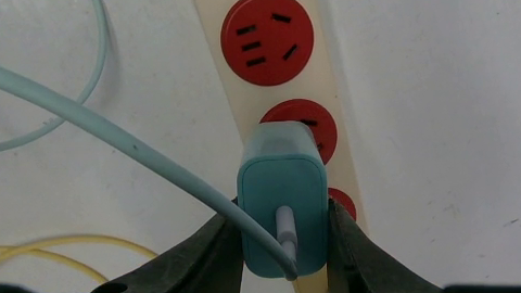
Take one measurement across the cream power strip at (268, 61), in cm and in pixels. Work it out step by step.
Real size ~ 4.5 cm
Edge pixels: (218, 72), (328, 50)
Size in pixels = sqrt((328 - 218)**2 + (72 - 50)**2) = 112 px
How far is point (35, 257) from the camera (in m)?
0.213
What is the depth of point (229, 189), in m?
0.221
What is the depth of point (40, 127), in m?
0.189
